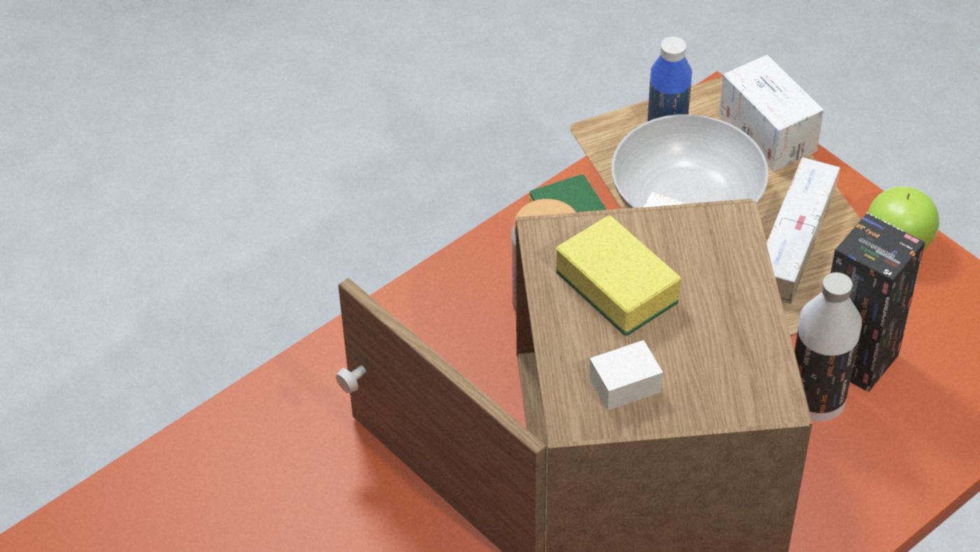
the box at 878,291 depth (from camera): 2.06 metres.
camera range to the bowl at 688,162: 2.40 metres.
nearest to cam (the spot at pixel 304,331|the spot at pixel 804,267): The spot at pixel 804,267.
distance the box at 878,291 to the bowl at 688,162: 0.41 metres.
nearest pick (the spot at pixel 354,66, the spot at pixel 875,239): The spot at pixel 875,239.
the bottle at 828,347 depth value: 2.05 metres.
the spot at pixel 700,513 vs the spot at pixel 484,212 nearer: The spot at pixel 700,513.
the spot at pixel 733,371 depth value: 1.91 metres.
